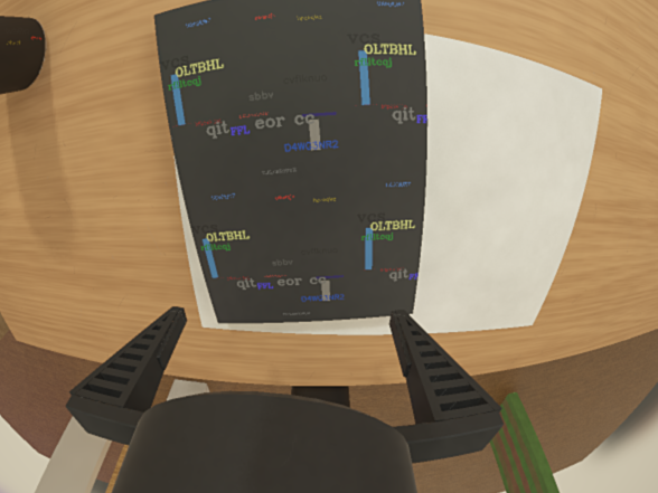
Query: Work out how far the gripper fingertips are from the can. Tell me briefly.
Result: 25.6 cm, roughly.
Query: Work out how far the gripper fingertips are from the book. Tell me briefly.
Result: 10.6 cm, roughly.
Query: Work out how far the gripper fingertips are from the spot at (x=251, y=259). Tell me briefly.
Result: 10.1 cm, roughly.
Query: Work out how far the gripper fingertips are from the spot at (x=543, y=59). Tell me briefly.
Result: 25.4 cm, roughly.
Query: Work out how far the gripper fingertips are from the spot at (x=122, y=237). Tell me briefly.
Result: 19.1 cm, roughly.
